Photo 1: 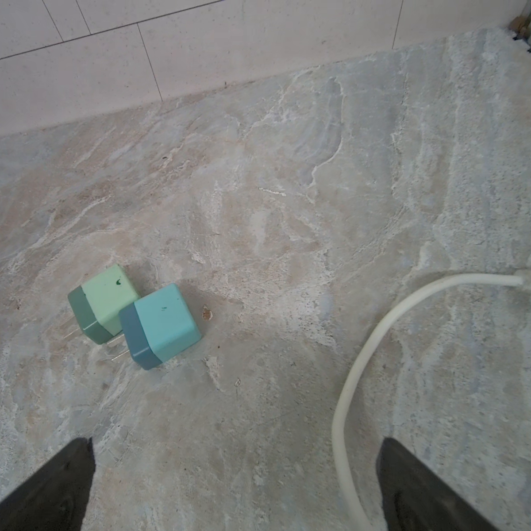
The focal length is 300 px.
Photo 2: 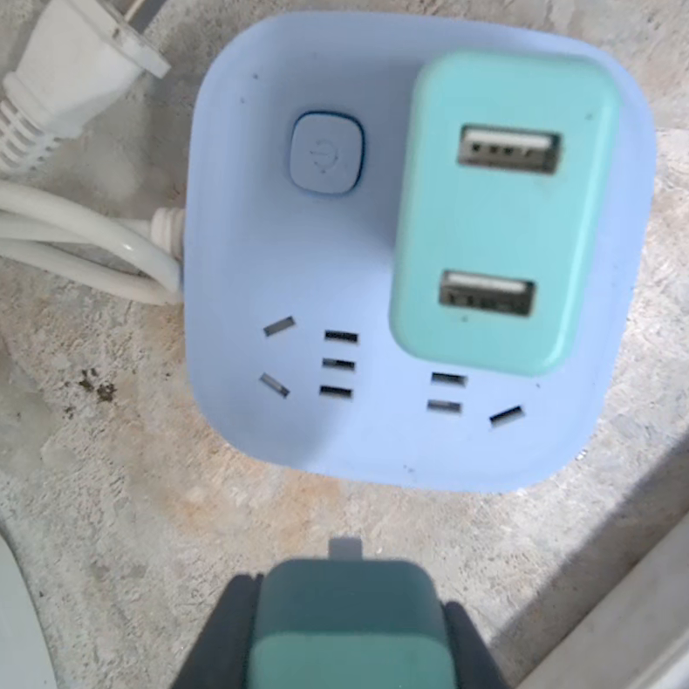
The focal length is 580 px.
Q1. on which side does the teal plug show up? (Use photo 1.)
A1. left

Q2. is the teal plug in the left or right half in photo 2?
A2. right

